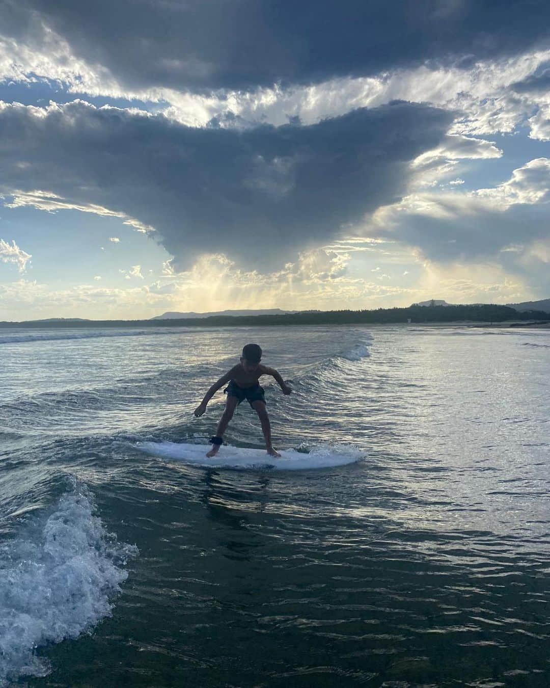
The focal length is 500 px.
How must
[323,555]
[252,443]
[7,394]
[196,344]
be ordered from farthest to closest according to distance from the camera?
[196,344]
[7,394]
[252,443]
[323,555]

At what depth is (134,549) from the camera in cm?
505

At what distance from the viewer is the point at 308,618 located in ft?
12.7

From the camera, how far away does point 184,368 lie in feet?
72.3

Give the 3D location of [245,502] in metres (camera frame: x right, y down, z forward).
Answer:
(-0.39, 2.07, 6.48)

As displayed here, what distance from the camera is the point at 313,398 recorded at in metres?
14.9

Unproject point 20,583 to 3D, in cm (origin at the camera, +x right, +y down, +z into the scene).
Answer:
(-209, 197, 409)

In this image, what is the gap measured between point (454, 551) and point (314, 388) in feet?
38.0

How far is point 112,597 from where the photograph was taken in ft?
13.7

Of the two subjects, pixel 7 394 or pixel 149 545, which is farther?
pixel 7 394

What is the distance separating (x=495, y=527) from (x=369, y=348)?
96.1 ft

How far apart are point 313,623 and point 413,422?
7.76m

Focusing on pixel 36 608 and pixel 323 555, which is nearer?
pixel 36 608

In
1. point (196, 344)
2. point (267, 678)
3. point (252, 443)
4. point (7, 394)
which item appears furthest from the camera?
point (196, 344)

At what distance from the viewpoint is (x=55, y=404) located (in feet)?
43.4

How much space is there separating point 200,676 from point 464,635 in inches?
75.5

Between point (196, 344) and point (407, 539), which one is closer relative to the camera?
point (407, 539)

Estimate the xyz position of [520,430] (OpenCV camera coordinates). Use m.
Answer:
(4.97, 1.75, 10.09)

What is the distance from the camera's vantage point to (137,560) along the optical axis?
15.8 feet

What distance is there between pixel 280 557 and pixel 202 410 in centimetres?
406

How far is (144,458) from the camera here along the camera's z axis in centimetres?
838

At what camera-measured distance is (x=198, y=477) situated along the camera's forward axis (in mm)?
7578

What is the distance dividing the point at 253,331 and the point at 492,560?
72621 mm
